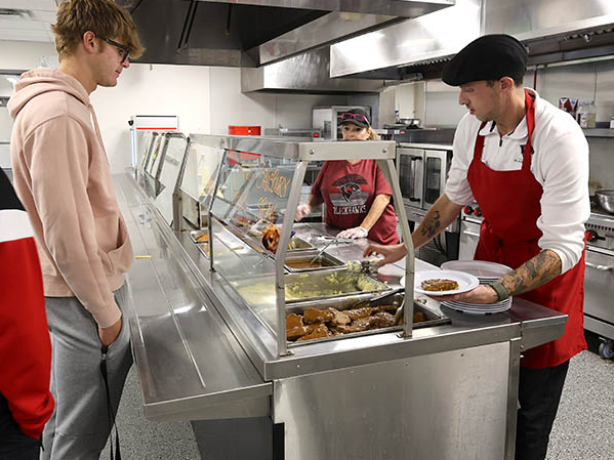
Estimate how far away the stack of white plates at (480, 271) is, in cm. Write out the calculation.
Edges: (440, 266), (506, 274)
Physical span ≈ 23.6 cm
Span in the image = √((506 - 440)² + (274 - 266)²) = 66 px
Focal length ≈ 540 px
Depth = focal length × physical span / span in the image = 540 × 23.6 / 66 = 193.1 cm
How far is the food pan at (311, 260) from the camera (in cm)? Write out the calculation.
Edges: (284, 261), (344, 261)
Physical span ≈ 26.6 cm
Span in the image = 344 - 284 = 60 px
Depth = focal length × physical span / span in the image = 540 × 26.6 / 60 = 239.4 cm
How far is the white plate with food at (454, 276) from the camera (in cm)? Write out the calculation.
Edges: (414, 285), (479, 280)
Physical span ≈ 21.2 cm
Span in the image = √((479 - 414)² + (285 - 280)²) = 65 px
Depth = focal length × physical span / span in the image = 540 × 21.2 / 65 = 176.1 cm
